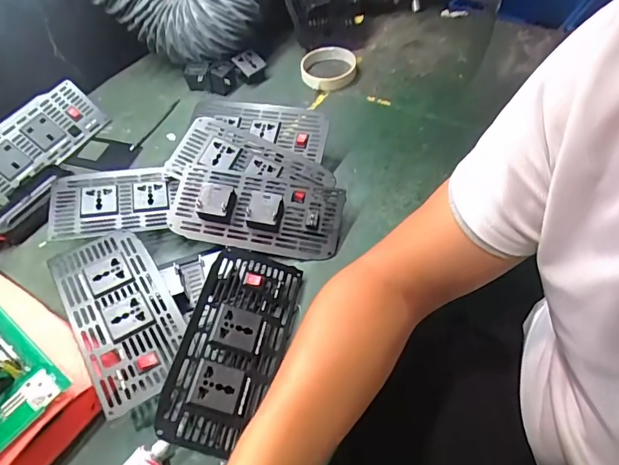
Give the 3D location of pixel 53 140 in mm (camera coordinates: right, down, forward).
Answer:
(-347, -125, 625)

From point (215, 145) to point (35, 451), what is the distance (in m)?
0.351

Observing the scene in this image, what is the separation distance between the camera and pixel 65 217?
0.502m

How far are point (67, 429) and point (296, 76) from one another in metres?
0.583

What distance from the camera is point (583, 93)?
0.245m

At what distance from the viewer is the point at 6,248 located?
1.788ft

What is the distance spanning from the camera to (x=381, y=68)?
70.1 centimetres

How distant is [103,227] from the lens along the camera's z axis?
1.641 ft

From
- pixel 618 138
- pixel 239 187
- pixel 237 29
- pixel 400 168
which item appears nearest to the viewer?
pixel 618 138

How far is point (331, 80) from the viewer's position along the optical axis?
26.21 inches

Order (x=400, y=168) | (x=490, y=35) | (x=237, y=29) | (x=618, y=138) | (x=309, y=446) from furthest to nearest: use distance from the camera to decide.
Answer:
(x=490, y=35) > (x=237, y=29) > (x=400, y=168) > (x=309, y=446) > (x=618, y=138)

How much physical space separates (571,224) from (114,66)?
0.777 m

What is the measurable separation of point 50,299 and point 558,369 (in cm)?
51.0

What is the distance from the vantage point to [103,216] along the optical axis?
20.00 inches

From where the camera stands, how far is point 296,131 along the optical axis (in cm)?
58.7

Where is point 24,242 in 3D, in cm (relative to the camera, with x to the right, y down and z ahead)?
(-34.1, 1.2, 55.1)

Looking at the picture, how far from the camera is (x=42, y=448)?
1.302 feet

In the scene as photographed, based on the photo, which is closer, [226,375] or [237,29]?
[226,375]

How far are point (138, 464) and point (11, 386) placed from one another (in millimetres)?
122

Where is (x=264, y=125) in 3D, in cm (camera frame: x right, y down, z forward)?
(-5.7, -13.7, 59.0)

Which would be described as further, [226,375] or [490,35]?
[490,35]

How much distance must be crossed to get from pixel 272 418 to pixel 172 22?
57.6cm

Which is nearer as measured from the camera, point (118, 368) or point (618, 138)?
point (618, 138)
